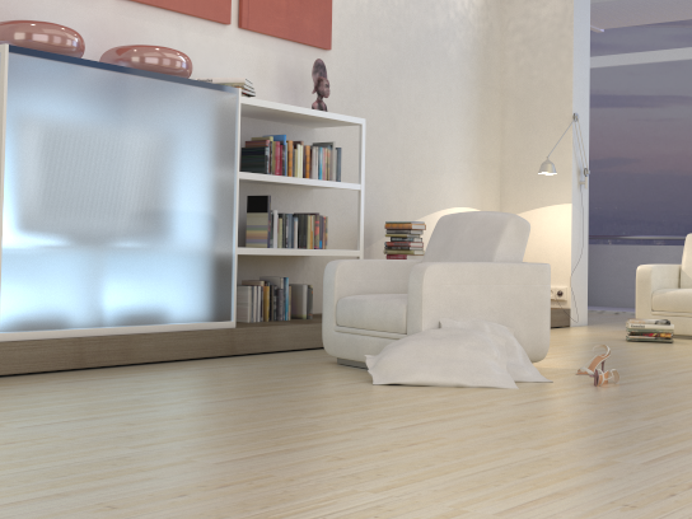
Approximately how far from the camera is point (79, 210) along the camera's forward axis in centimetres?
557

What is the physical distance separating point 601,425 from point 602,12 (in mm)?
9928

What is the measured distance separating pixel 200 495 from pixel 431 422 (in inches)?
58.7

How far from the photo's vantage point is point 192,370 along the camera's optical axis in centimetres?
570

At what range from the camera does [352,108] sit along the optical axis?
8.59m

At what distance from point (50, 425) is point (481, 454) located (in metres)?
1.46

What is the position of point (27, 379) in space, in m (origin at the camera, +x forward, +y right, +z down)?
(5.14, -1.46, 0.55)

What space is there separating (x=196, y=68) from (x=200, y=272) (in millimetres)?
1597

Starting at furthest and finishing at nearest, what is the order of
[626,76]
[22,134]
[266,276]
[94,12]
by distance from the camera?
[626,76] → [266,276] → [94,12] → [22,134]

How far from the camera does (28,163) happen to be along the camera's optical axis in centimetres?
531

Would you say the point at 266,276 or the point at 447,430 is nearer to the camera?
the point at 447,430

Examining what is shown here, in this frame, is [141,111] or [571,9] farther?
[571,9]

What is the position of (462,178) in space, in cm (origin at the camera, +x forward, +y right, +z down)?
(992, 102, -71)

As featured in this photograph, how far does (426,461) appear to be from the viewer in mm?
3397

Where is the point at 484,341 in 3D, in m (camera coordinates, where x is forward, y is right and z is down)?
(5.49, 0.66, 0.39)

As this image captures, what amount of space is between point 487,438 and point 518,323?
2.12 m

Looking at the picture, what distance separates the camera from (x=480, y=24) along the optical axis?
10134mm

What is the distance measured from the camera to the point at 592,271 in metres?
13.9

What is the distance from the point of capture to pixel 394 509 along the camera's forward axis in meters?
2.75

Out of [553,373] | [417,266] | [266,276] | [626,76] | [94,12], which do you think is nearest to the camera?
[417,266]

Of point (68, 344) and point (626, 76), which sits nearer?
point (68, 344)

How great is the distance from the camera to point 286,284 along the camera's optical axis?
24.2 feet

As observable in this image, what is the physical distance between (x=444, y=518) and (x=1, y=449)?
1.44 m
